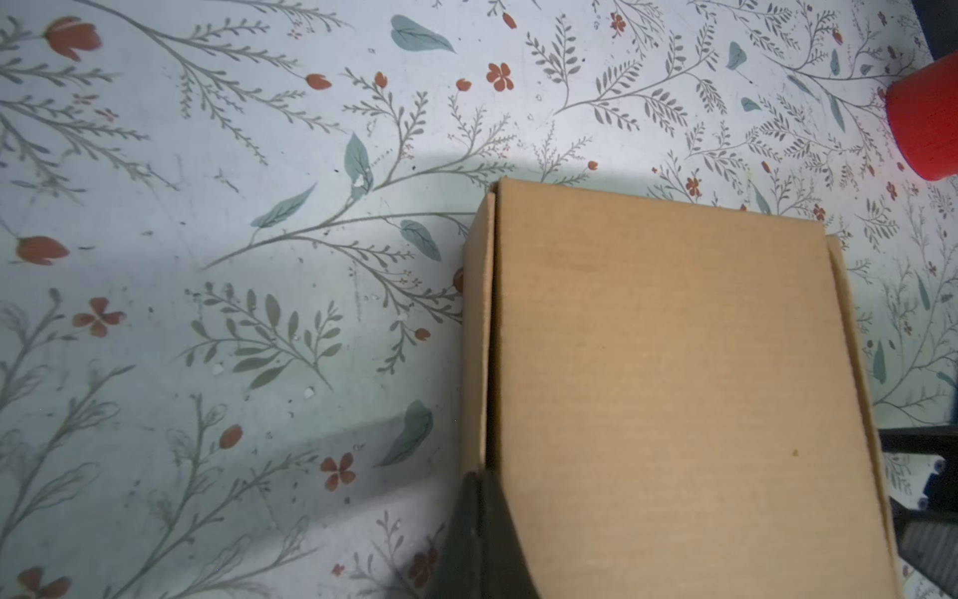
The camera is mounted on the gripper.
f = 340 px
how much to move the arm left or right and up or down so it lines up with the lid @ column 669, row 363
Needs 66 millimetres to the right and 18 millimetres up to point at the lid.
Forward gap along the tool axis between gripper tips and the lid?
Something like 32 millimetres.
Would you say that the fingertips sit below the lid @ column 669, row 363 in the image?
Yes.
